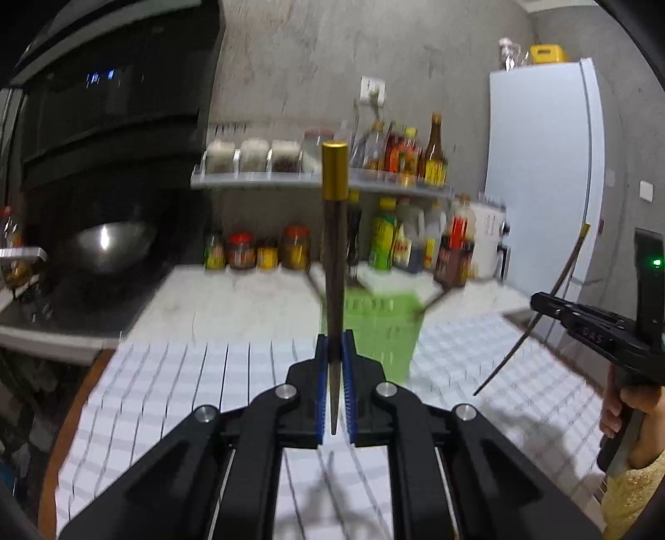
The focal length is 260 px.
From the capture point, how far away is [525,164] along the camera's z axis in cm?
68.5

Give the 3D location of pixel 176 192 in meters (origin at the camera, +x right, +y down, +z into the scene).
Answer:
(-0.473, -0.268, 0.644)

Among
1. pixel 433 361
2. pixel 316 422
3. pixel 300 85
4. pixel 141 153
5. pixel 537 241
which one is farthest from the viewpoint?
pixel 537 241

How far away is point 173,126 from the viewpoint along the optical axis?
53.8 cm

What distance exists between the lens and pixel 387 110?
721 mm

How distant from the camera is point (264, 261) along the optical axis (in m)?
0.767

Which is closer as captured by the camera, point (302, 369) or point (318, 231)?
point (302, 369)

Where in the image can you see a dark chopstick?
(335,266)

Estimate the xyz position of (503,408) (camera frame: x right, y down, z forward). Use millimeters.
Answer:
(274, 206, 303)

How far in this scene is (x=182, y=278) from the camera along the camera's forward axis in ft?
2.214

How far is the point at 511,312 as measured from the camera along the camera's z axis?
2.044ft

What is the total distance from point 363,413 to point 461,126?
110.4 cm

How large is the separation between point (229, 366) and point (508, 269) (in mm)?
987

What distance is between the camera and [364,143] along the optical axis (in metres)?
0.676

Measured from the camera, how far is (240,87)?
0.582 m

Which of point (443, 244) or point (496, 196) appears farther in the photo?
point (496, 196)

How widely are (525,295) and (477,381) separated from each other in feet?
2.003

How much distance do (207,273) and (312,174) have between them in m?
0.428
